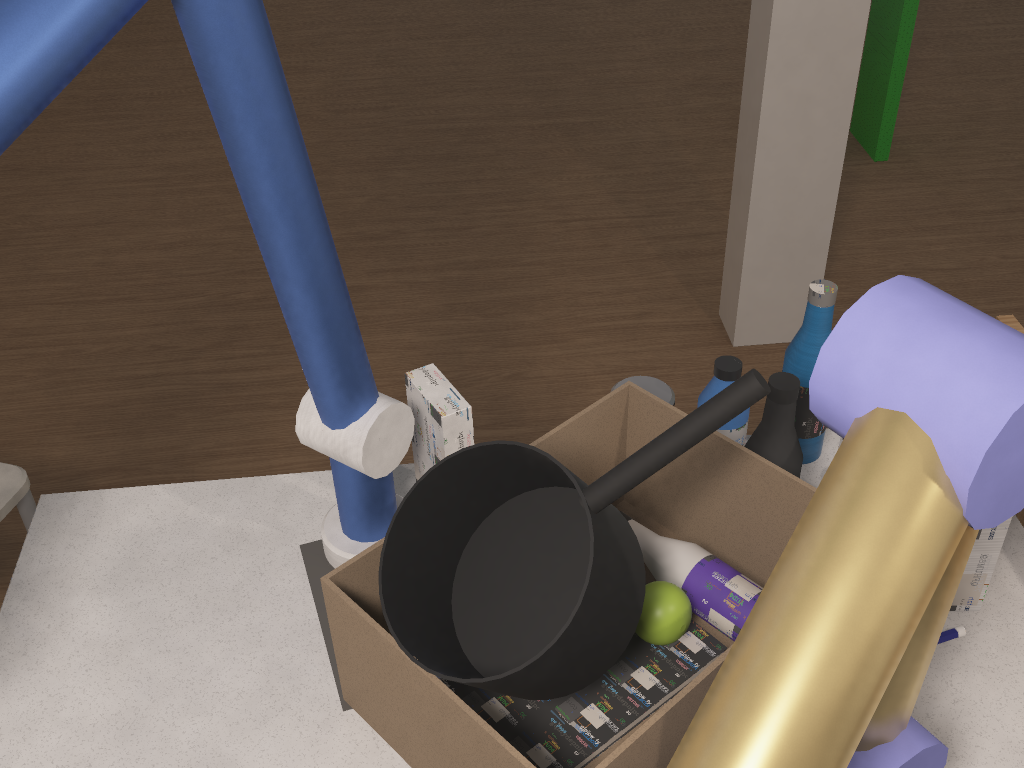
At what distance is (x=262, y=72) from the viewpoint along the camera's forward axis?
81.8 cm

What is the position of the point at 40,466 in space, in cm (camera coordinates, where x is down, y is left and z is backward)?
(18.6, 106.4, -249.1)

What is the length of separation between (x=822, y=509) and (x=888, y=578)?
5.1 cm

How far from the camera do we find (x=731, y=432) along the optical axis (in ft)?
3.973

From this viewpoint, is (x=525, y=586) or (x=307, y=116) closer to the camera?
(x=525, y=586)

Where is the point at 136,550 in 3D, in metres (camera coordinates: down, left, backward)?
(0.186, 0.419, -1.232)

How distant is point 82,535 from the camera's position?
1253mm

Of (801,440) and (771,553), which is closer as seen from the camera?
(771,553)

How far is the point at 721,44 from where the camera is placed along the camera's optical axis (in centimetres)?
441.5

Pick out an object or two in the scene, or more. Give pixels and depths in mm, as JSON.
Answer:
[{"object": "pot", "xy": [526, 560], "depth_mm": 1001}]

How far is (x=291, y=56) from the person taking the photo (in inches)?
174.69

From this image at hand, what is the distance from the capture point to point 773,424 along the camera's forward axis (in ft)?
3.551

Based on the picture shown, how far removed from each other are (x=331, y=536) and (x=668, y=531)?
37.1 cm

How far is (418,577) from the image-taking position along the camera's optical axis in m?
0.982

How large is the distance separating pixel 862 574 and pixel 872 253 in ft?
8.905

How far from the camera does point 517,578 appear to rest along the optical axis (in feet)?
3.277

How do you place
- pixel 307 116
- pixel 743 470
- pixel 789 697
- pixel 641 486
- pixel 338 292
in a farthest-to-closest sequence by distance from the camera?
pixel 307 116
pixel 641 486
pixel 743 470
pixel 338 292
pixel 789 697

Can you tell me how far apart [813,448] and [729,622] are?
31.3 cm
